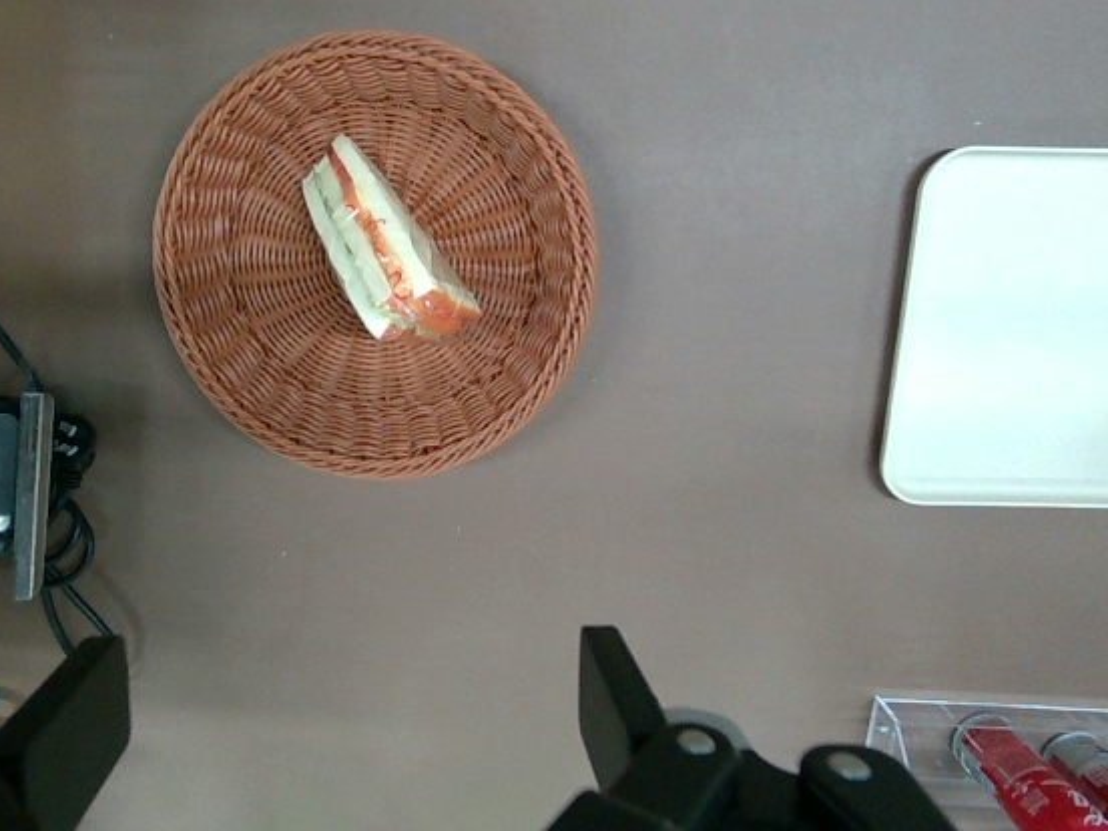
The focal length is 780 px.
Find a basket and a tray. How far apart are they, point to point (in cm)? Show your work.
Basket: at (275, 310), depth ≈ 56.2 cm
Tray: at (1008, 330), depth ≈ 57.0 cm
Difference across the image ≈ 53.7 cm
Depth difference = 57.0 − 56.2 = 0.8 cm
Total distance = √(difference across the image² + depth difference²) = √(53.7² + 0.8²) = 53.7 cm
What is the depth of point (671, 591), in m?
0.624
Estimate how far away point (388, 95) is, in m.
0.524
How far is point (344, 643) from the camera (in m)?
0.639
